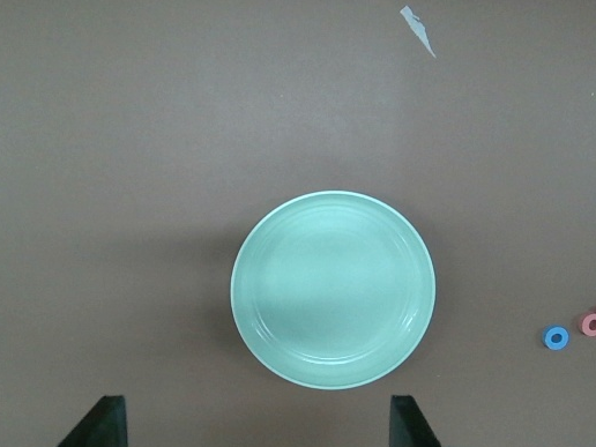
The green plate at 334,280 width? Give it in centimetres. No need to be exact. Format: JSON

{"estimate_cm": 20}

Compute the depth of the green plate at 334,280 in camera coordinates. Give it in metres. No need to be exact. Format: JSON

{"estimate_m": 0.45}

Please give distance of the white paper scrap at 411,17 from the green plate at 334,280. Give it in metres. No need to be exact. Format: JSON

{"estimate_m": 0.26}

